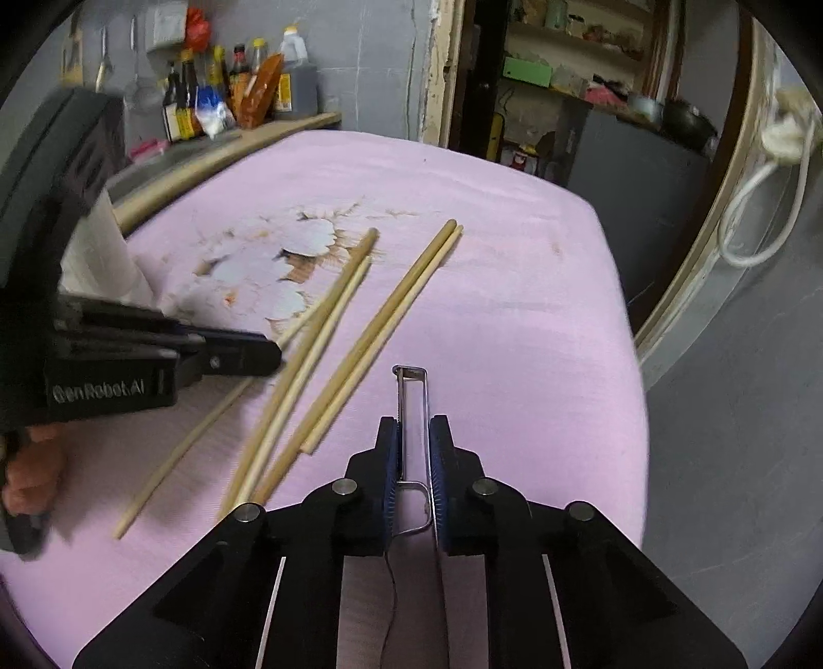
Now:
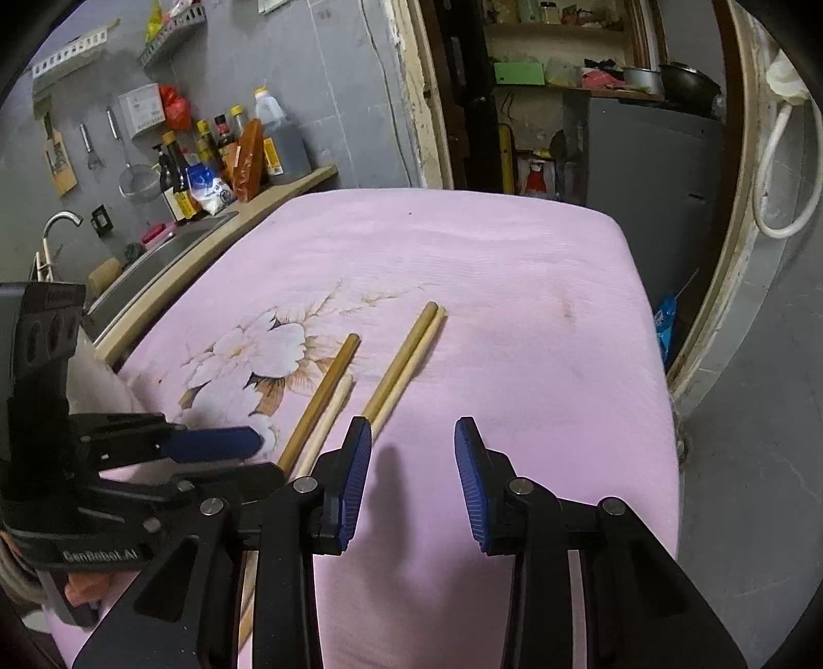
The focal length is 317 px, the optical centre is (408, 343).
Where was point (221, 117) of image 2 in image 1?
[241, 47]
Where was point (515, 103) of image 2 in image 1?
[514, 98]
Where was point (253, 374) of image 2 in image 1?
[284, 250]
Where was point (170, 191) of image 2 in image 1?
[173, 107]
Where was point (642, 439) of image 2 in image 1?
[618, 341]
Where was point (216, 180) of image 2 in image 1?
[221, 105]
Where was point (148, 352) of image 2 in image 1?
[146, 239]
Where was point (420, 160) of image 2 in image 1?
[423, 126]
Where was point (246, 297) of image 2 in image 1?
[264, 197]
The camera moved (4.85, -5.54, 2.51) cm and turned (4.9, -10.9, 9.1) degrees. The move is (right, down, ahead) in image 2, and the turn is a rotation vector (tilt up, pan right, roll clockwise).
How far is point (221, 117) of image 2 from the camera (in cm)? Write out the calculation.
Same point in image 1: (241, 47)
Lens distortion: too large to triangulate
Depth by eye ≈ 56.9 cm
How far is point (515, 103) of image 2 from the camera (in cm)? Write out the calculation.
Same point in image 1: (514, 98)
Lens distortion: too large to triangulate
Depth by eye ≈ 128.5 cm
